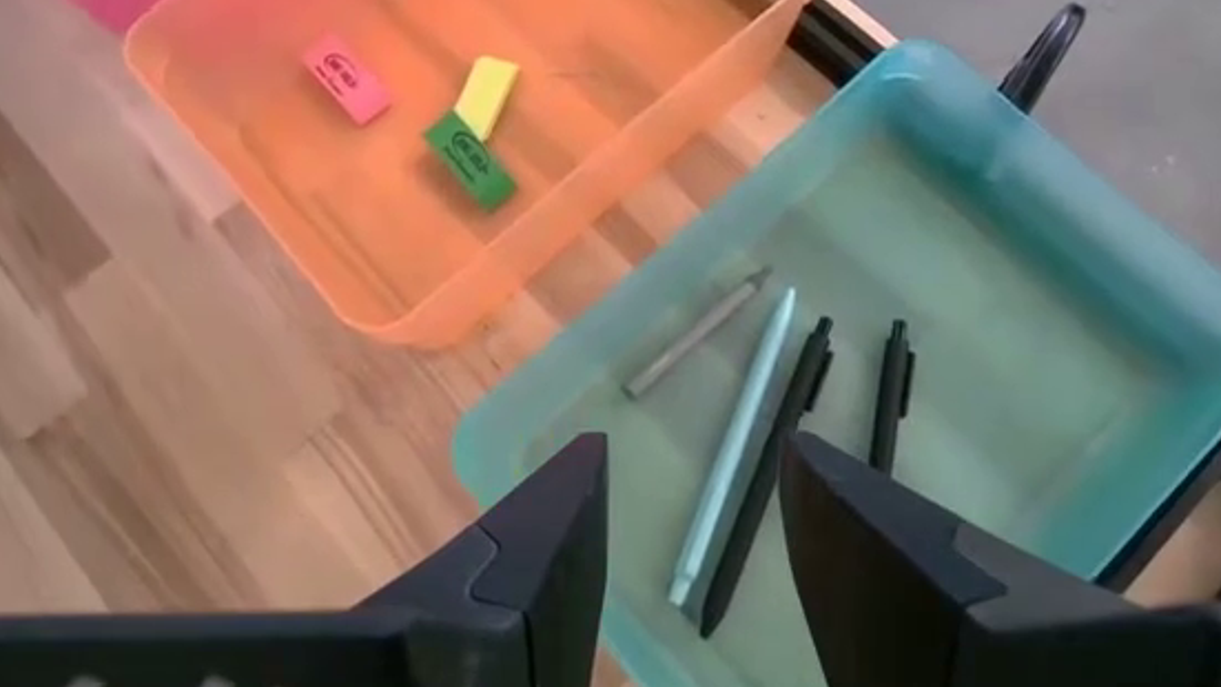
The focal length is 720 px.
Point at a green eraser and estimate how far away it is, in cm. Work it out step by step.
Position in the image: (455, 145)
Edge pixels: (437, 122), (504, 202)
Size in the image = √((504 - 437)² + (202 - 122)²) = 104 px
True size ≈ 5.0 cm
Distance from the camera = focal length · true size / size in the image = 720 · 5.0 / 104 = 34.6 cm
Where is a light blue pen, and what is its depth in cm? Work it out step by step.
Position in the image: (721, 499)
Edge pixels: (680, 608), (795, 296)
Size in the image = √((795 - 680)² + (608 - 296)²) = 333 px
True size ≈ 14.6 cm
Distance from the camera = focal length · true size / size in the image = 720 · 14.6 / 333 = 31.6 cm
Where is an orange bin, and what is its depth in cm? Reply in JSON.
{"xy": [643, 23], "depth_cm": 37.4}
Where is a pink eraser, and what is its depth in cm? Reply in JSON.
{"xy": [333, 63], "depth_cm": 36.3}
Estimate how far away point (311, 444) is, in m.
0.320
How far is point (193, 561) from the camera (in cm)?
30.7
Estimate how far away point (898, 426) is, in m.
0.318
